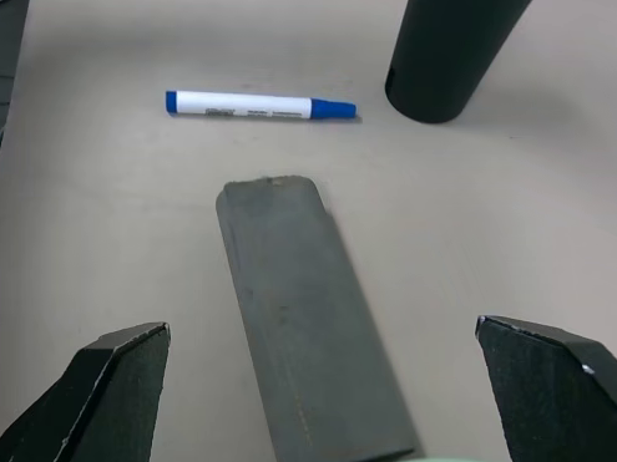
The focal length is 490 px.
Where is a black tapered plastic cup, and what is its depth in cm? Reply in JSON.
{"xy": [454, 28], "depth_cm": 26.9}
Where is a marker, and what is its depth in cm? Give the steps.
Pixel: (180, 102)
Edge pixels: (165, 102), (355, 110)
Apparent size = sqrt((355 - 165)^2 + (110 - 102)^2) = 190 px
Physical size ≈ 11.9 cm
Distance from the camera = focal length * physical size / apparent size = 490 * 11.9 / 190 = 30.7 cm
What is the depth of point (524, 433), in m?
0.09
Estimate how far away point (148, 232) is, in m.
0.26
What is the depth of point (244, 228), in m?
0.26
